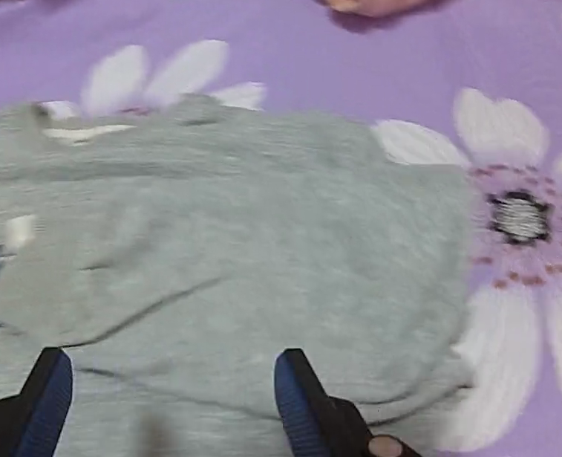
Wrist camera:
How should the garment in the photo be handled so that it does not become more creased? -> It should be held gently by its edges and smoothed flat before it is folded.
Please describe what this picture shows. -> A grey garment lies on a purple fabric with a large white flower pattern, with two dark gripper fingers visible at the bottom edge.
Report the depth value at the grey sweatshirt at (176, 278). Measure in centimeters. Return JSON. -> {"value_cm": 21.5}
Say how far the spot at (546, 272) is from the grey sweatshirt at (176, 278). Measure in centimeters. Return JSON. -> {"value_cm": 20.3}
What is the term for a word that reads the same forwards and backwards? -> Such a word is called a palindrome.
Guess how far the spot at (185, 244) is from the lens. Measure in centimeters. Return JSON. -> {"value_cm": 22.9}
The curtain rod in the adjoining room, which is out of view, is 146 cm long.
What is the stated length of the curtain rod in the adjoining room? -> The curtain rod is stated to be 146 cm long.
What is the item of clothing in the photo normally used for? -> It is normally worn on the body for covering and warmth.
